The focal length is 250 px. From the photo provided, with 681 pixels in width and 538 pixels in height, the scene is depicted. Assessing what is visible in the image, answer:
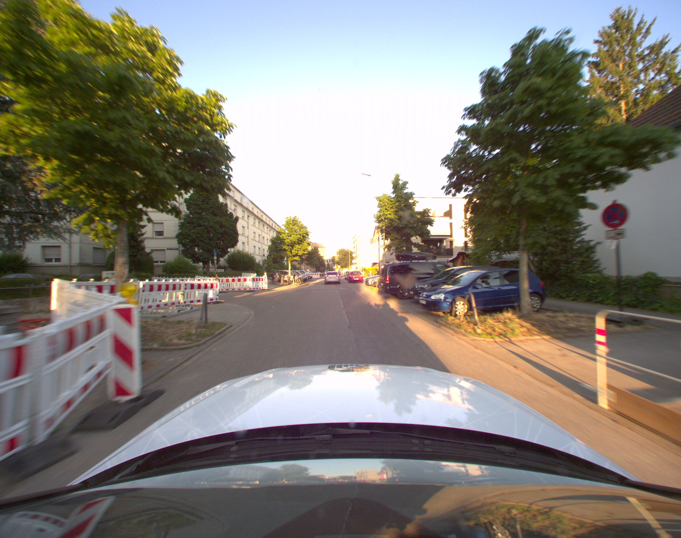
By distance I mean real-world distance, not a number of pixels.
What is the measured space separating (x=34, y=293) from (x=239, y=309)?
6.38m

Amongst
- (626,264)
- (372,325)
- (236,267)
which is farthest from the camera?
(236,267)

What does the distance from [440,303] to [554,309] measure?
4117mm

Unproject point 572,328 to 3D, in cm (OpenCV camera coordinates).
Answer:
(529, 140, 594)

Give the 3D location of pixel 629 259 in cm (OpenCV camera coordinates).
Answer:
(1122, -32, 1004)

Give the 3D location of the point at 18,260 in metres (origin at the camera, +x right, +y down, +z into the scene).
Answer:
(-28.11, -0.63, 21.89)

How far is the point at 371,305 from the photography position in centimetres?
1124

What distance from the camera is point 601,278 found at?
9.29m

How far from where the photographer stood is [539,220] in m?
6.71

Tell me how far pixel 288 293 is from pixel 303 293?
1.05 m

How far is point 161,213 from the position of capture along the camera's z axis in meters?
7.39

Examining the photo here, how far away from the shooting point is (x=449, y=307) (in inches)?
316

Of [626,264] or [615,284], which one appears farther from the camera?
[626,264]

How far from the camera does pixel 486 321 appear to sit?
6.69m

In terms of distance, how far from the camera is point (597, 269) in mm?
11376

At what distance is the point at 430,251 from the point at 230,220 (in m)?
28.0

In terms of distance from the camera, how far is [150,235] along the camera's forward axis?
28540 mm

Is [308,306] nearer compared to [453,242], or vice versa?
[308,306]

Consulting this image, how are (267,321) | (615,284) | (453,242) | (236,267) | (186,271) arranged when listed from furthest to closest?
(453,242)
(236,267)
(186,271)
(615,284)
(267,321)

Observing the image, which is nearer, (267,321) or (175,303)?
(267,321)

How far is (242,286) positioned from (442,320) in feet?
57.4

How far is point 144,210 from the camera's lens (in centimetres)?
628

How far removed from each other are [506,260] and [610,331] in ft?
55.5
